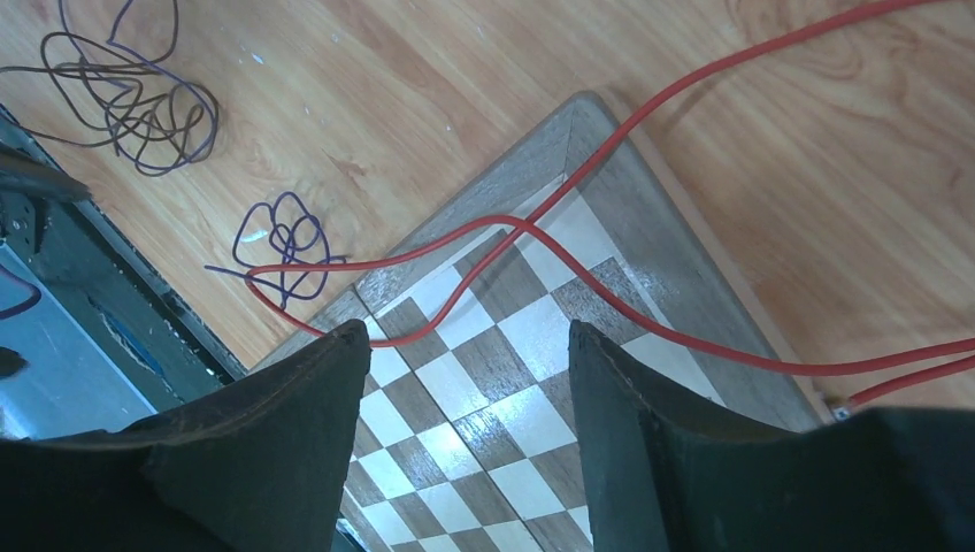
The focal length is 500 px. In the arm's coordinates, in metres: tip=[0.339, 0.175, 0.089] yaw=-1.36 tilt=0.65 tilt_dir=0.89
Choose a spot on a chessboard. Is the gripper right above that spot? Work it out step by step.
Chessboard: pixel (505, 368)
Going straight down, the gripper lands at: (526, 274)
Error right in the picture ~ -0.009 m
Error up in the picture ~ -0.046 m
Picture right, in the arm's axes = (cos(yaw), sin(yaw)) = (cos(-1.36), sin(-1.36)) = (0.209, -0.978)
Picture up, in the arm's axes = (-sin(yaw), cos(yaw)) = (0.978, 0.209)
Move = error right * picture right + error up * picture up = -0.009 * (0.209, -0.978) + (-0.046) * (0.978, 0.209) = (-0.047, -0.001) m
Target = tip + move = (0.339, 0.175) + (-0.047, -0.001) = (0.292, 0.174) m
Length of the move = sqrt((-0.047)**2 + (-0.001)**2) = 0.047 m
Lined up (within 0.02 m)? 0.047 >= 0.02, so no
